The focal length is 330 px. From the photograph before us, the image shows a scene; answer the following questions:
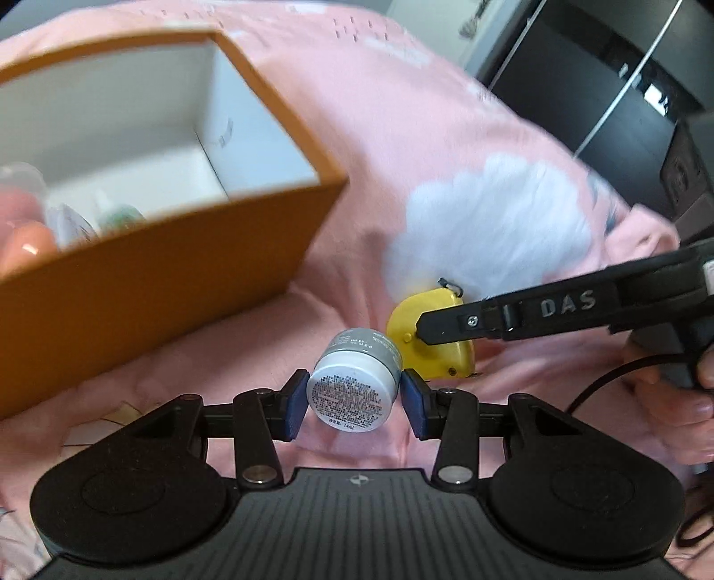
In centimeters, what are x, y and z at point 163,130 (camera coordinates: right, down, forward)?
(-19.1, -16.5, 25.6)

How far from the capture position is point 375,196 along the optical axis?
0.203 meters

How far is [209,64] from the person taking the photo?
22.3 cm

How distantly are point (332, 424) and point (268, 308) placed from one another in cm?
10.9

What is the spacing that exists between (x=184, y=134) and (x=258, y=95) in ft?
0.428

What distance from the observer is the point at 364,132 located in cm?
20.9

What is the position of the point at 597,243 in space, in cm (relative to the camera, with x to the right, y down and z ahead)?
(18.6, -4.2, 20.8)

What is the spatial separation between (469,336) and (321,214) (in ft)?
0.345

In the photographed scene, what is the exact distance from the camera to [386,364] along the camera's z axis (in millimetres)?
136

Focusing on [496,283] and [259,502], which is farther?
[496,283]

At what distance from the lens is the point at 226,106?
0.748ft

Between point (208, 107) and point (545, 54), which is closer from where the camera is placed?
point (208, 107)

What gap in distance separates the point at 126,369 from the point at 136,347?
16 millimetres

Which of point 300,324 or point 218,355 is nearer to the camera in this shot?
point 218,355

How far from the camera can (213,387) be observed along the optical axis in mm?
180

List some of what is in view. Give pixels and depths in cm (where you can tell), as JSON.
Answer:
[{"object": "open orange box", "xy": [156, 263], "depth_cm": 12.7}, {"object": "black cable", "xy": [609, 375]}, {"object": "tape measure", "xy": [413, 337], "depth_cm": 20.6}, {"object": "small grey-and-white jar", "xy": [357, 386], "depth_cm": 12.9}]

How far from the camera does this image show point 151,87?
0.206m

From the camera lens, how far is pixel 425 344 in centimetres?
19.8
